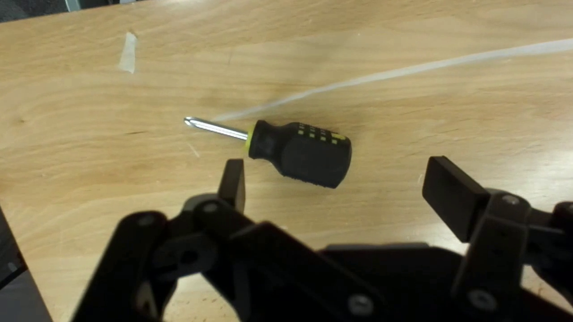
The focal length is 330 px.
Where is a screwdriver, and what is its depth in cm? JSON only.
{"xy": [307, 151], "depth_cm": 18.1}
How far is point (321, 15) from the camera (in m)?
0.183
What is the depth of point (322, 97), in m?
0.198
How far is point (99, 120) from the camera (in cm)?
20.6
